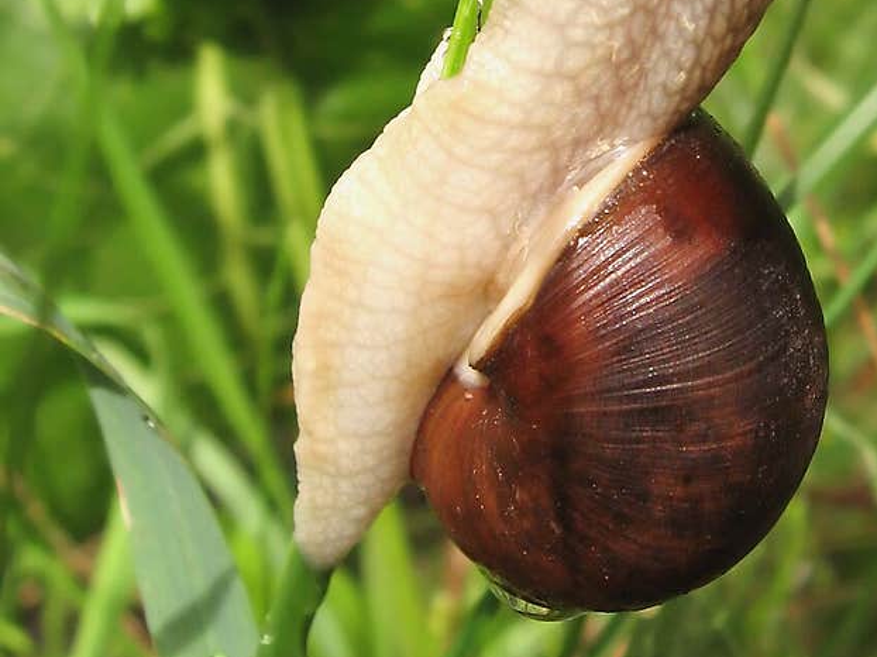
Operator: Give me the range from the camera to the point at (594, 11).
(A) 9.1 centimetres
(B) 67.0 centimetres
(C) 34.5 centimetres
(D) 17.7 centimetres
Robot: (D)
Operator: Looking at this photo, what's the depth of the brown snail shell?
(A) 60.1 centimetres
(B) 112.3 centimetres
(C) 32.1 centimetres
(D) 17.2 centimetres
Robot: (D)
Operator: Distance between the brown snail shell at (639, 394) and the snail at (601, 191) please
(A) 1.6 centimetres
(B) 3.3 centimetres
Robot: (A)
Operator: Checking: how far is the snail from my camera right now?
(A) 9.2 centimetres
(B) 4.7 centimetres
(C) 17.9 centimetres
Robot: (C)
Operator: What is the distance between the camera and the point at (742, 477)?
(A) 34.5 centimetres
(B) 17.2 centimetres
Robot: (B)
